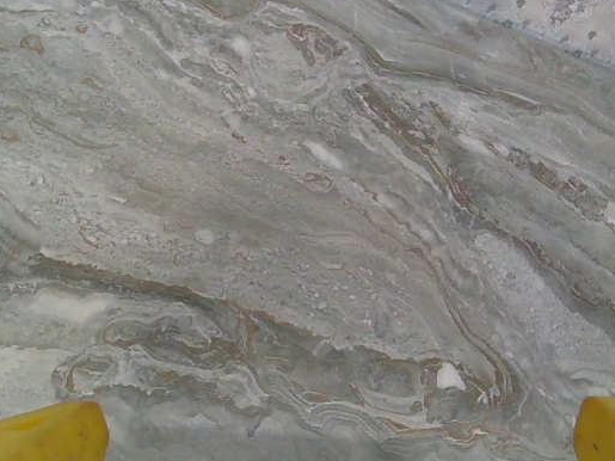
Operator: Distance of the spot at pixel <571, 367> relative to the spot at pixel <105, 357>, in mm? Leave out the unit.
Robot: 318
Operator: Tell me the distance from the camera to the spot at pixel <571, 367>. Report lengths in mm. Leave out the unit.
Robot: 336
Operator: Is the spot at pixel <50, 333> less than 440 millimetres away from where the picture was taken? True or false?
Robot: True.
